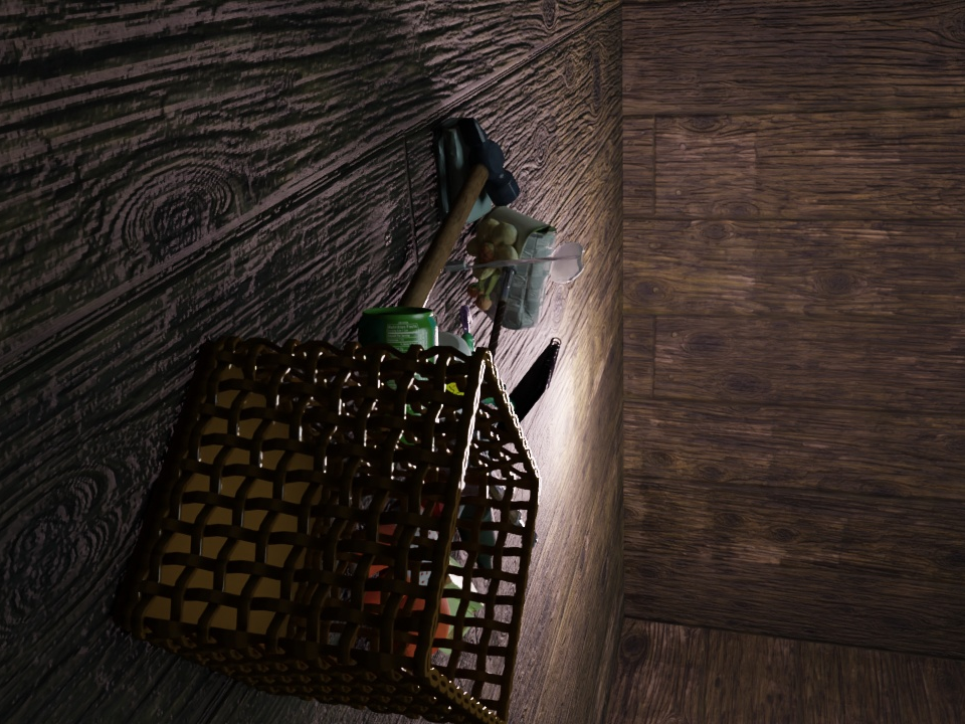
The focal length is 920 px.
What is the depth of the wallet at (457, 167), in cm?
120.0
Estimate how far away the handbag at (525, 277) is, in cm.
133.1
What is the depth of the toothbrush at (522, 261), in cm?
119.3
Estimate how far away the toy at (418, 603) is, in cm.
101.3
